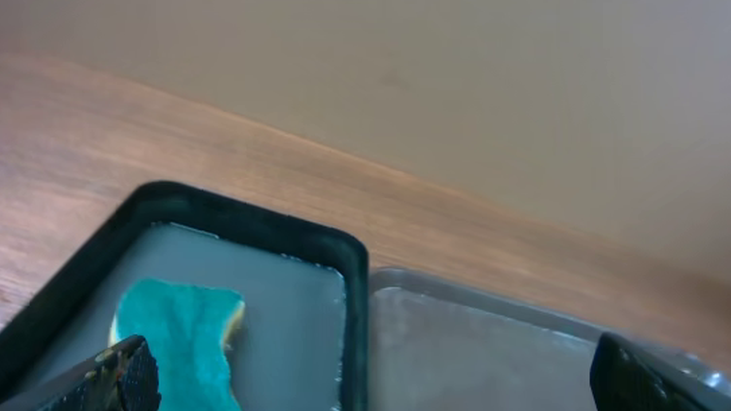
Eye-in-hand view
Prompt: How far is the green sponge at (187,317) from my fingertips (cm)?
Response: 20.0cm

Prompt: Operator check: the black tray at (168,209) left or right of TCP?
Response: Left

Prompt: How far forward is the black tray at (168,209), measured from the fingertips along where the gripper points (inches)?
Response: 9.7in

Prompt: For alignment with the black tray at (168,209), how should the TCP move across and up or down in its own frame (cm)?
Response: Left by 16.8cm, down by 8.9cm

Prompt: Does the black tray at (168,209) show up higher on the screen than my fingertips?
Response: Yes

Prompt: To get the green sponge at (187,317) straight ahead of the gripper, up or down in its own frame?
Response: Down

